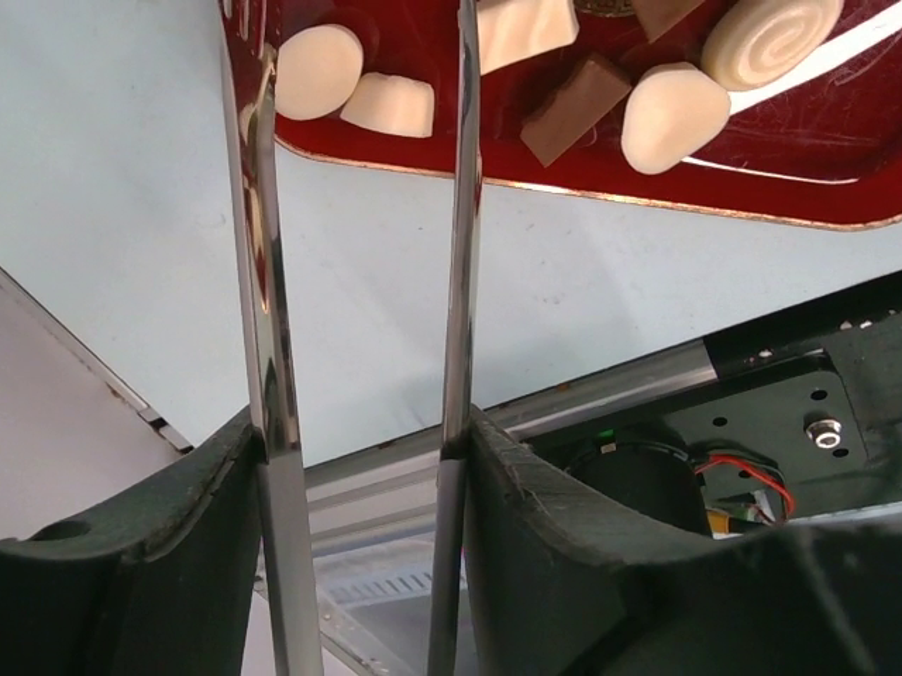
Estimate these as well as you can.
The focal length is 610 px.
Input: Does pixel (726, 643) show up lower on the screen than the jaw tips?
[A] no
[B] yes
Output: B
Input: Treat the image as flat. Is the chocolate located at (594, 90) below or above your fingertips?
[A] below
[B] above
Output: B
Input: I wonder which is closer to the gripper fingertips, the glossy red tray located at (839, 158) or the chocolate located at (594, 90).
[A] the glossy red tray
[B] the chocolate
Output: B
